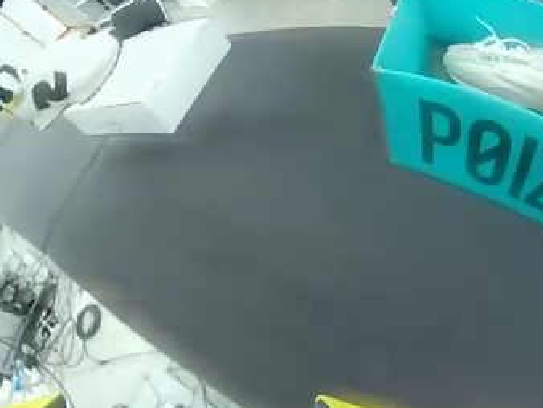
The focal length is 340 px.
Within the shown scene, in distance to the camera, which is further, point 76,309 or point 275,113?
point 76,309

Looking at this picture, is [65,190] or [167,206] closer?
[167,206]

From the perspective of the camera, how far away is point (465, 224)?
1.219 feet

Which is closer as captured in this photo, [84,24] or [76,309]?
[76,309]

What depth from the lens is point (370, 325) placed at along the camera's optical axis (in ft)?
1.161

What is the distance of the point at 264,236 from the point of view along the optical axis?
46.4 cm

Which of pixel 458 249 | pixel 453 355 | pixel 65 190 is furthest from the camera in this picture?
pixel 65 190

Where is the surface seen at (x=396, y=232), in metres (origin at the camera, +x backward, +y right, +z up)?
(-0.400, 0.155, -0.028)

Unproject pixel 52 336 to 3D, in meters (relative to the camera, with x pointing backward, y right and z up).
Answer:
(-1.541, -1.249, -0.729)

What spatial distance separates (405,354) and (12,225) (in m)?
1.084

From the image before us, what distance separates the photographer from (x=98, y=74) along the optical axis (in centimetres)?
51.0

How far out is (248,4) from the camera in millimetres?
2692

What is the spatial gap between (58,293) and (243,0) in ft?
9.439

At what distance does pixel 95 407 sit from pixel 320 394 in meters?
1.438

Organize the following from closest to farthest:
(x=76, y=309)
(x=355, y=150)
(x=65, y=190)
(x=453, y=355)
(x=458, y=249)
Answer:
1. (x=453, y=355)
2. (x=458, y=249)
3. (x=355, y=150)
4. (x=65, y=190)
5. (x=76, y=309)

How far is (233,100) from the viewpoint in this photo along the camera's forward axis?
25.57 inches

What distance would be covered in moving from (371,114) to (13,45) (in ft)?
17.078

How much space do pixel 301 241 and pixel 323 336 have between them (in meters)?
0.126

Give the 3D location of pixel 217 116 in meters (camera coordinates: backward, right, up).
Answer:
(-0.640, -0.097, 0.172)

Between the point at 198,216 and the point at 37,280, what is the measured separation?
1.852 meters

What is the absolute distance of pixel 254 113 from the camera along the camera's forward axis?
605 mm

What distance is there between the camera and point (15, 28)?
337.7 cm

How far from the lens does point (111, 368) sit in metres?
1.308
